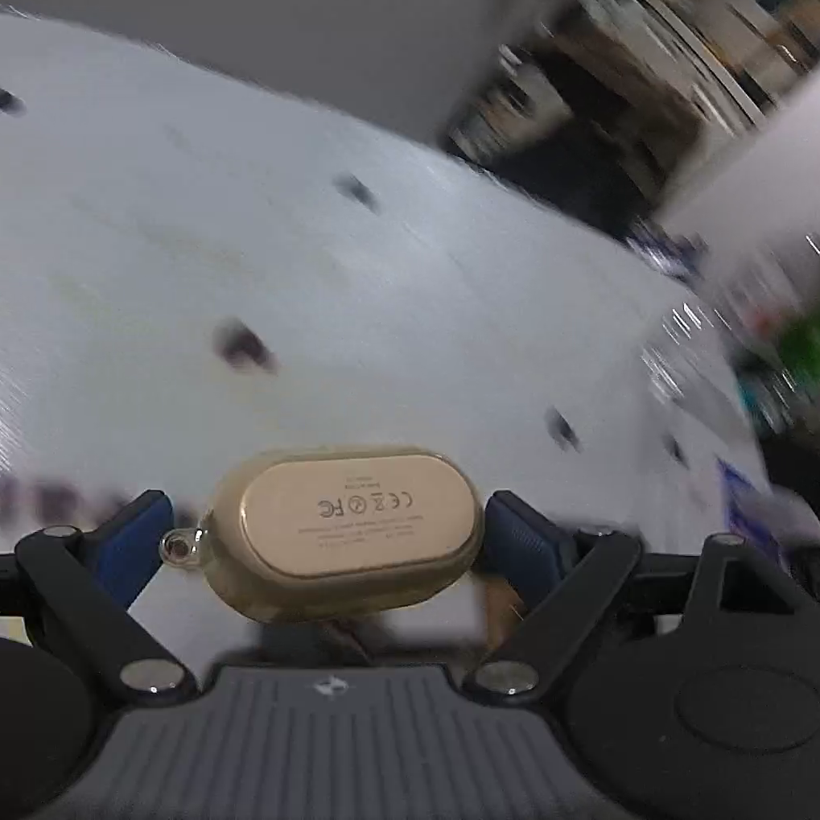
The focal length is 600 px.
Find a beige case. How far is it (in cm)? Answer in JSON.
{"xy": [323, 534], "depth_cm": 12.2}
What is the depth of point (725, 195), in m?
1.564
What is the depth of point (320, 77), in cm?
103.2
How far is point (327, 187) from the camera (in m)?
0.412
